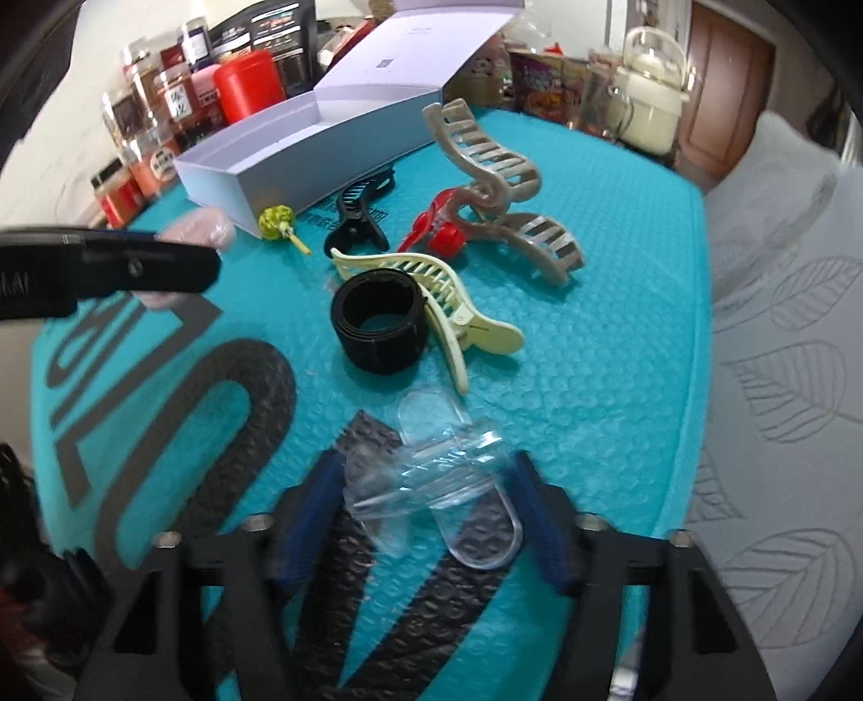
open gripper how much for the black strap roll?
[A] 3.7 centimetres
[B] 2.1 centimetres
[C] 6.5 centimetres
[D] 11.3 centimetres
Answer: [A]
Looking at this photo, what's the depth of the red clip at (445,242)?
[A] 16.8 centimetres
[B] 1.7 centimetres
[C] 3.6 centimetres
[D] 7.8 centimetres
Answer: [A]
